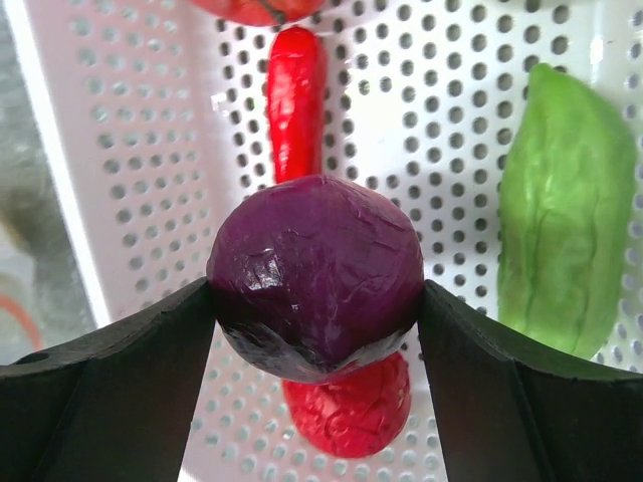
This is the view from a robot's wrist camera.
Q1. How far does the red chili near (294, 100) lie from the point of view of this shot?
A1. 17.8 centimeters

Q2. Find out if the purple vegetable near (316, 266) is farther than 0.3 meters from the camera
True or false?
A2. false

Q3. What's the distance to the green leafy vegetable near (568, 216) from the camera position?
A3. 14.4 centimeters

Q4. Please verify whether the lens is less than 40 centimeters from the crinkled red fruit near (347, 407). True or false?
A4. true

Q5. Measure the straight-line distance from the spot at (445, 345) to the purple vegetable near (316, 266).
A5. 4.2 centimeters

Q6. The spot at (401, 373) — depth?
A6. 19.0 centimeters

